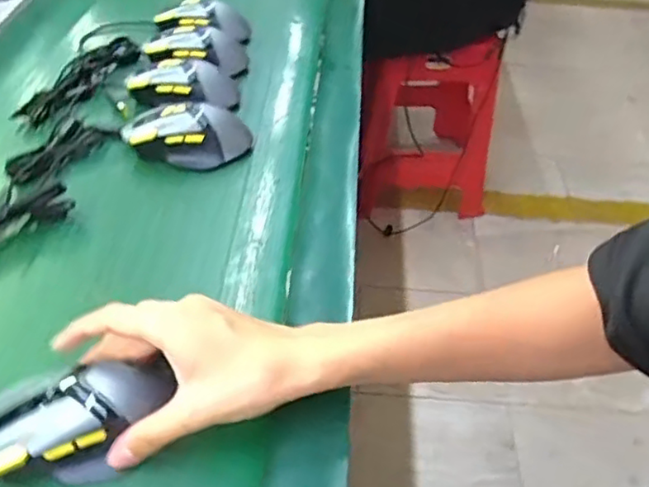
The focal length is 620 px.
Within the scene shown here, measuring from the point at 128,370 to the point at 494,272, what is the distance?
122.7 cm

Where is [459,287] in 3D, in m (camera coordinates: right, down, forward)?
(0.316, 0.104, 1.447)

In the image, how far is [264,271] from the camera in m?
0.50

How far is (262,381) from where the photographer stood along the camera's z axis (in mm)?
364

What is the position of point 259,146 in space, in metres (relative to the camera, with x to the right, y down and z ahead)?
(-0.065, -0.097, 0.617)

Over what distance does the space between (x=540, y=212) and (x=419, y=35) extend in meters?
0.72

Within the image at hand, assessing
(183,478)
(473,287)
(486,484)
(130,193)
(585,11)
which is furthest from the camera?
(585,11)

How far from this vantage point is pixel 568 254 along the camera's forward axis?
154.5 centimetres

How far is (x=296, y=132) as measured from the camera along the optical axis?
641mm

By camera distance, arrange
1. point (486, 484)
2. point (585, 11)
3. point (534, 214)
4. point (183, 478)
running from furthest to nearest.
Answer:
point (585, 11) → point (534, 214) → point (486, 484) → point (183, 478)

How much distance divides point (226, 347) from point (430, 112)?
1558mm

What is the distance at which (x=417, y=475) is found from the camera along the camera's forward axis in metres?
1.14

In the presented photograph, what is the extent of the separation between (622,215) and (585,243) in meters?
0.21

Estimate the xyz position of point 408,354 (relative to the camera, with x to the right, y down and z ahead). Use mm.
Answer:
(52, 68, 380)

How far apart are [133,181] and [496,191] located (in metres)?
1.34

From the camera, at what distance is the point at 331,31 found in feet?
2.63

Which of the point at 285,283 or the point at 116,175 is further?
the point at 116,175

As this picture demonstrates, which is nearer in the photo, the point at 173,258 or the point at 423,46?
the point at 173,258

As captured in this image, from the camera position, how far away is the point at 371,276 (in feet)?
4.66

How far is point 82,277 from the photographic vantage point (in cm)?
50.8

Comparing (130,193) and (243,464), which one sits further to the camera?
(130,193)

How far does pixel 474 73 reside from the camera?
1343 millimetres
